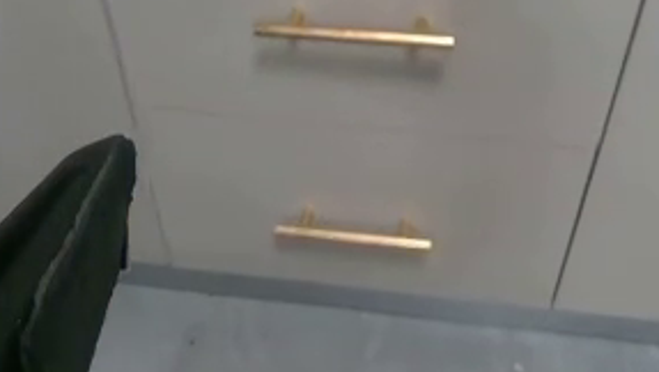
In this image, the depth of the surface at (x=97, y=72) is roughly 68.5 cm.
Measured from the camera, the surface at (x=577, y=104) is 63.6 cm away.
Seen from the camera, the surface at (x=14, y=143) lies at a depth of 77.6 cm.
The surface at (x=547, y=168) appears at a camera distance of 69.5 cm.
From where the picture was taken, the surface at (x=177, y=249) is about 87.5 cm away.
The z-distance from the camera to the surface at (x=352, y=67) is 64.0 cm.
